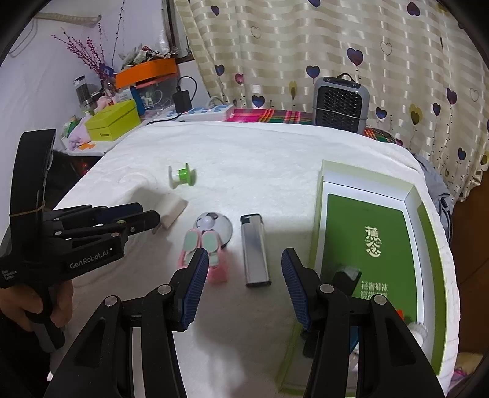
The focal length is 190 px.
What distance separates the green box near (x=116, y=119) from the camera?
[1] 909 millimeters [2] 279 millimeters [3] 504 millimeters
3
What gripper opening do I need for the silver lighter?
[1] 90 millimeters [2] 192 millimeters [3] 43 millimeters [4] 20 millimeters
4
